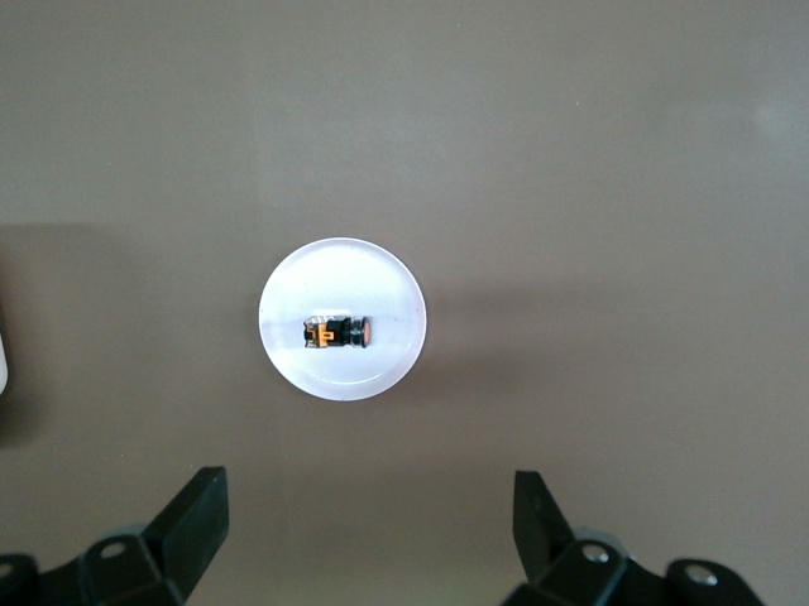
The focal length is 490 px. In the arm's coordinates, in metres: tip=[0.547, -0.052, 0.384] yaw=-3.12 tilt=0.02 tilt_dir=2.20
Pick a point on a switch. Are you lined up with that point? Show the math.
Switch: at (338, 332)
Where the gripper would land: (391, 312)
Offset right in the picture ≈ -0.056 m
Offset up in the picture ≈ -0.016 m
Picture right, in the arm's axes = (cos(yaw), sin(yaw)) = (cos(-3.12), sin(-3.12)) = (-1.000, -0.022)
Picture up, in the arm's axes = (-sin(yaw), cos(yaw)) = (0.022, -1.000)
Move = offset right × picture right + offset up × picture up = -0.056 × (-1.000, -0.022) + (-0.016) × (0.022, -1.000) = (0.056, 0.017) m
Goal = tip + move = (0.547, -0.052) + (0.056, 0.017) = (0.603, -0.035) m
Distance to move = √(0.056² + 0.017²) = 0.059 m
Lined up (within 0.02 m)? 0.059 ≥ 0.02, so no
